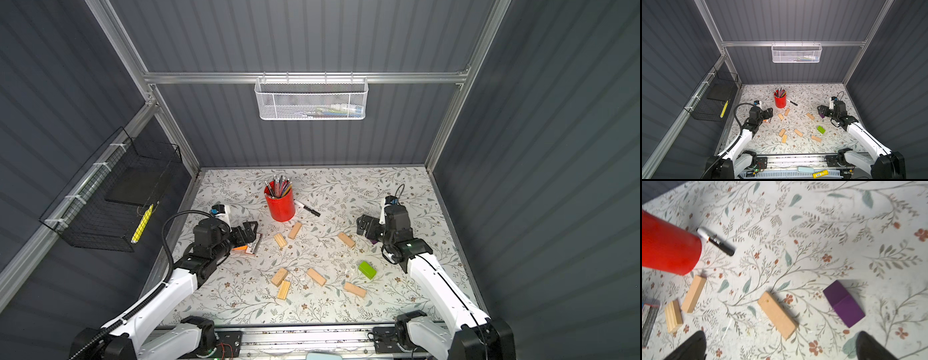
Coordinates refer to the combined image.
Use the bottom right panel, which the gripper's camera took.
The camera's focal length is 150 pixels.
Prompt: Which of the small purple wooden block seen at column 844, row 307 and the surface at column 788, row 297 is at the front, depth-wise?
Response: the small purple wooden block seen at column 844, row 307

Prompt: The surface at column 756, row 316 from the small purple wooden block seen at column 844, row 307, distance?
Response: 151 mm

Prompt: The surface at column 647, row 209 vs the surface at column 756, row 316, which is nearer the lens?
Response: the surface at column 756, row 316

Prompt: What's the as-the-crow-flies distance from the surface at column 855, row 274 to the surface at column 647, row 209?
Response: 759 mm

Prompt: what depth is the surface at column 855, row 274 at
Response: 230 mm

